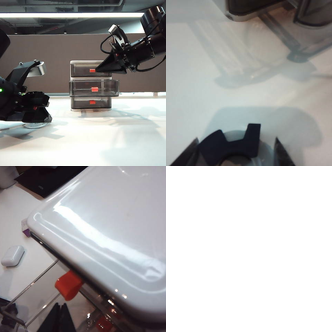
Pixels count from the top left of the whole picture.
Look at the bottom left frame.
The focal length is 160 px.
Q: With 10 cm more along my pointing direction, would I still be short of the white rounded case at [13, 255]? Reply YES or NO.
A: YES
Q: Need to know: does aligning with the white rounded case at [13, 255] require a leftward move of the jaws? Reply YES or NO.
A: YES
